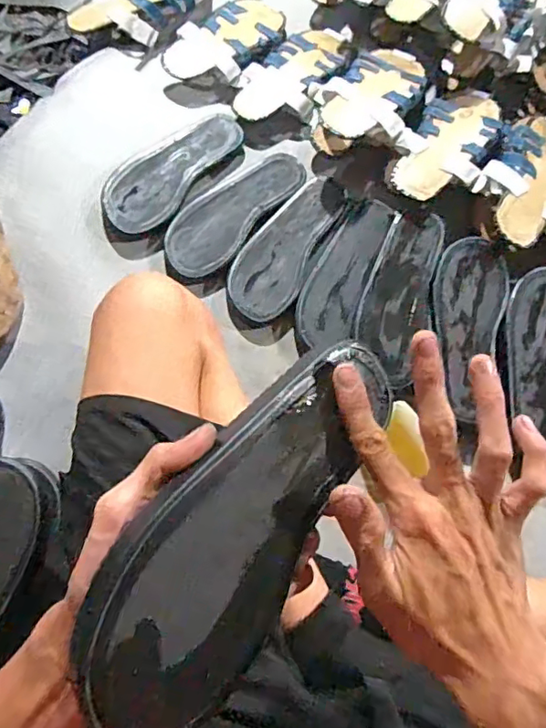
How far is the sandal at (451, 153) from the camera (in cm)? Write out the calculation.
Opposite edges: (481, 92), (414, 200)
Physical size: about 17.6 cm
Size in the image = sqrt((481 - 414)^2 + (200 - 92)^2) = 127 px
Focal length: about 550 px
Depth = focal length * physical size / size in the image = 550 * 17.6 / 127 = 76.2 cm
